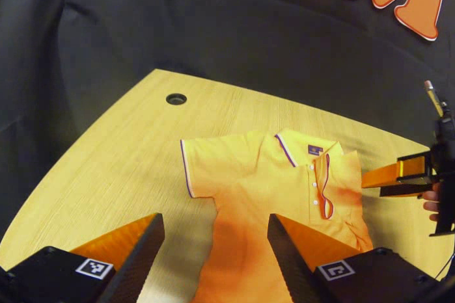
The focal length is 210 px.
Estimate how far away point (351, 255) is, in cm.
7.5
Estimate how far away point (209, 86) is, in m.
0.646
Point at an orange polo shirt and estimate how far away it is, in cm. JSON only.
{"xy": [284, 173], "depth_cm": 39.8}
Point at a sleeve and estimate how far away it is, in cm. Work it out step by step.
Location: (217, 158)
Edges: (184, 169), (256, 161)
Apparent span = √((256 - 184)² + (169 - 161)²) = 72 px
Real span ≈ 14.7 cm
Depth = focal length × real span / apparent span = 210 × 14.7 / 72 = 42.9 cm
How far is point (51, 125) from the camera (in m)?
0.623
